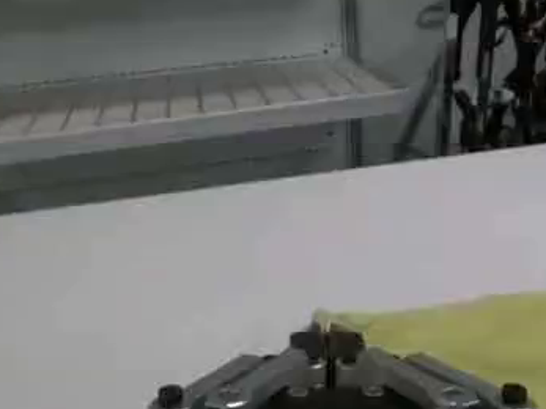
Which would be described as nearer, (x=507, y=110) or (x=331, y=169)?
(x=507, y=110)

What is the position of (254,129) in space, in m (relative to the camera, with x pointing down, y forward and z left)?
(-0.126, 0.887, 0.031)

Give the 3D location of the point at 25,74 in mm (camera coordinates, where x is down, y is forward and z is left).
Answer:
(-276, 1129, 525)

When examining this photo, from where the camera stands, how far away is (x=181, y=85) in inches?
42.18

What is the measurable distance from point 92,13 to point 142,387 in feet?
3.42

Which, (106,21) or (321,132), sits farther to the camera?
(321,132)

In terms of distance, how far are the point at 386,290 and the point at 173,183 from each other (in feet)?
3.31

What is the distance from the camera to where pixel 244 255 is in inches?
13.58

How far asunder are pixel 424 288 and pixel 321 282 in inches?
2.34

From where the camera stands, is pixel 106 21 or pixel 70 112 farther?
pixel 106 21

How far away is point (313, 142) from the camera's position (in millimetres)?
1278

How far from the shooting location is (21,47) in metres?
1.11

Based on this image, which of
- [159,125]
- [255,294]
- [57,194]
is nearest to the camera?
[255,294]

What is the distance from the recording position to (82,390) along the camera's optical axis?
244 millimetres

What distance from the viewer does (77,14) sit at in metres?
1.10

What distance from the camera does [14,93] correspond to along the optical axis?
1098 millimetres

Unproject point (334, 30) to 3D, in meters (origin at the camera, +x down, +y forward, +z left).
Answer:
(-0.404, 1.208, -0.144)

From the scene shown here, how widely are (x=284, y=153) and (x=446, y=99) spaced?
524mm

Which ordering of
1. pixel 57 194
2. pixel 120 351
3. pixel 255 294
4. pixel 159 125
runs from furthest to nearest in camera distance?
pixel 57 194 > pixel 159 125 > pixel 255 294 > pixel 120 351

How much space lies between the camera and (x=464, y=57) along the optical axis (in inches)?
43.83

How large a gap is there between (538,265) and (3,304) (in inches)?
12.67

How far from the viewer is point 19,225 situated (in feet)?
1.34
